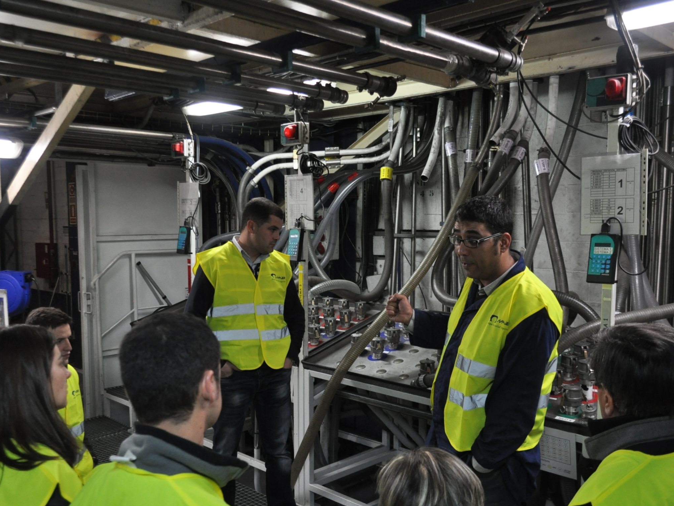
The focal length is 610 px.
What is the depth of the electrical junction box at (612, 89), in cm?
207.0
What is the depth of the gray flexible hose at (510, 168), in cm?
360.7
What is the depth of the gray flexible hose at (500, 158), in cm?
358.2
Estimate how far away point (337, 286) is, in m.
4.043
